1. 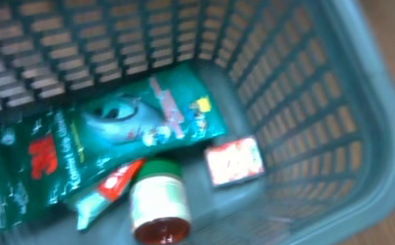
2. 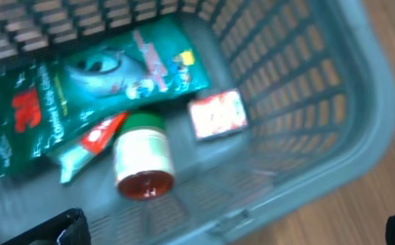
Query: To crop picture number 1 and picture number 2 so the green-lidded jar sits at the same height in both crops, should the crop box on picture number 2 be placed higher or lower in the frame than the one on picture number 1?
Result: higher
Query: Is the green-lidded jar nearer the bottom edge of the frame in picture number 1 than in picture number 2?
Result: yes
